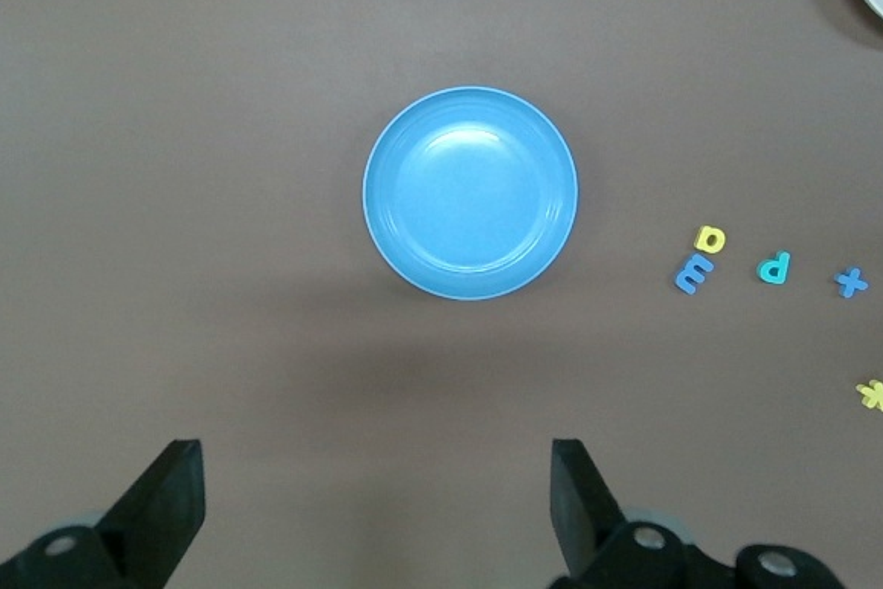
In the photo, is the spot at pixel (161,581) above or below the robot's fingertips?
below
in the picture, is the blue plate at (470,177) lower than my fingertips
no
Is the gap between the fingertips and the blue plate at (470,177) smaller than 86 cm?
yes
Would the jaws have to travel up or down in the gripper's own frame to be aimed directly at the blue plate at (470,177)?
up
